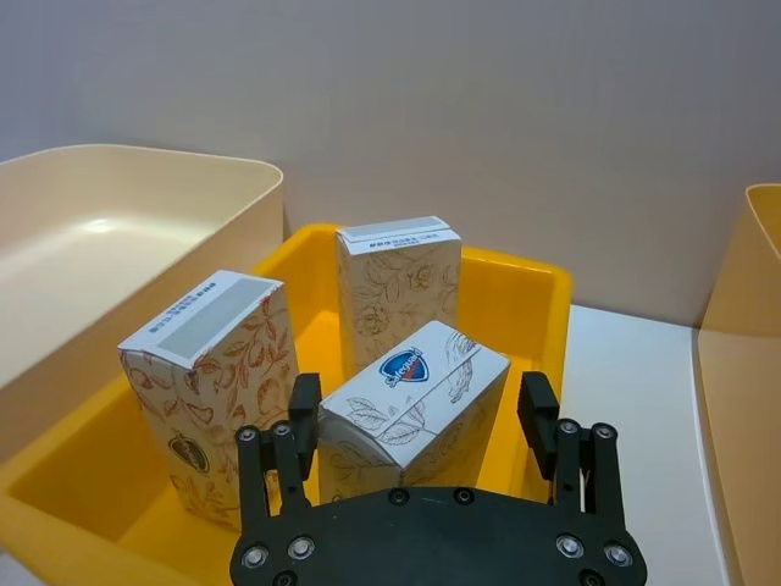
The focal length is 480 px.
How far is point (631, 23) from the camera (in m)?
0.288
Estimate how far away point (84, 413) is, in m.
0.183
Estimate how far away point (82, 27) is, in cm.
41.8
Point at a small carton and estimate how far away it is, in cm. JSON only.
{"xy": [210, 366], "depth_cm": 16.9}
